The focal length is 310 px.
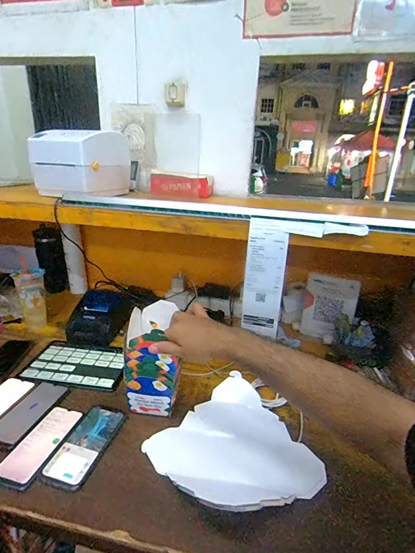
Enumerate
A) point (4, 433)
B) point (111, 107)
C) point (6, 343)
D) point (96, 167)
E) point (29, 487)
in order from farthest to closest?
1. point (111, 107)
2. point (6, 343)
3. point (96, 167)
4. point (4, 433)
5. point (29, 487)

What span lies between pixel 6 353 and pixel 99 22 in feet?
3.26

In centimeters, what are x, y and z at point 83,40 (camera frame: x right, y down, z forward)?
(-38.1, -72.3, 96.1)

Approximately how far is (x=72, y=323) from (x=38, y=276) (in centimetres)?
17.0

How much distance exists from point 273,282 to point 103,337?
520 mm

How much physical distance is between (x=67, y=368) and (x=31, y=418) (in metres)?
0.16

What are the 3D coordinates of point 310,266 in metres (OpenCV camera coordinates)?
(0.310, -0.030, 0.944)

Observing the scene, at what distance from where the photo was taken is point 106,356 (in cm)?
83.7

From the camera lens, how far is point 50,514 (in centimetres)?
47.5

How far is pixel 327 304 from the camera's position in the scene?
3.030 feet

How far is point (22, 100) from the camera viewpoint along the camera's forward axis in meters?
2.10

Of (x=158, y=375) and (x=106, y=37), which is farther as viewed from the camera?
(x=106, y=37)

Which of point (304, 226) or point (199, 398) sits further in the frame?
point (199, 398)

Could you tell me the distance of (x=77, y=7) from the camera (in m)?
0.94

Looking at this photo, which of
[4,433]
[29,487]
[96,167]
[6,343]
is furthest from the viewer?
[6,343]

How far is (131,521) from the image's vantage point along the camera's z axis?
1.587 feet

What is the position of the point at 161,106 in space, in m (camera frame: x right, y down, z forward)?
(-0.142, -0.524, 0.968)

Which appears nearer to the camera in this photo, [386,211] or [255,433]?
[255,433]

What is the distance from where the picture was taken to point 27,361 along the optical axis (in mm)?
820

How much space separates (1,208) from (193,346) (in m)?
0.59

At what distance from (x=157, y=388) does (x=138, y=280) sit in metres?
0.64

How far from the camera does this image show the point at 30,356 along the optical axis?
33.11 inches

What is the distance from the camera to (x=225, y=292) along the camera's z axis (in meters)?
1.11
